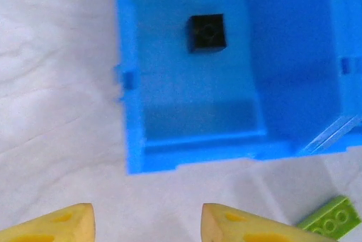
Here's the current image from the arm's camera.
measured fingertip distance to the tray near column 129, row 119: 8 cm
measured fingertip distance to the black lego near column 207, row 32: 21 cm
